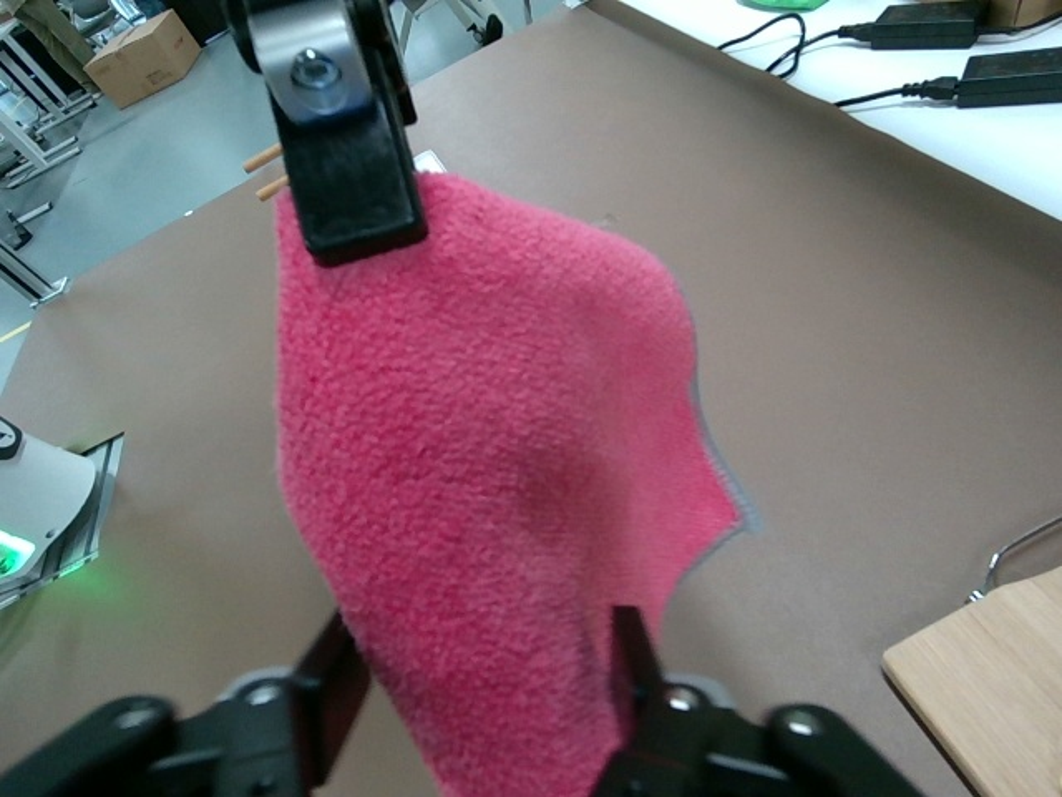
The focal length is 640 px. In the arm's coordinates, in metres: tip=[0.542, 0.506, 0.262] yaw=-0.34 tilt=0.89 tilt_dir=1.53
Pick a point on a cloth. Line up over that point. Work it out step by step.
Cloth: pixel (482, 449)
Spot straight below the gripper: (492, 634)
Gap right in the image ≈ 0.021 m
Gap up in the image ≈ 0.015 m
Image right, in the arm's axes = (cos(yaw), sin(yaw)) = (cos(-0.34), sin(-0.34)) = (0.943, -0.333)
Image up, in the arm's axes = (-sin(yaw), cos(yaw)) = (0.333, 0.943)
Move = gap right · image right + gap up · image up = 0.021 · (0.943, -0.333) + 0.015 · (0.333, 0.943) = (0.025, 0.007) m
Goal = tip + move = (0.542, 0.506) + (0.025, 0.007) = (0.567, 0.513) m
Distance to move = √(0.025² + 0.007²) = 0.026 m
Lined up before moving (within 0.02 m)? 0.026 ≥ 0.02, so no
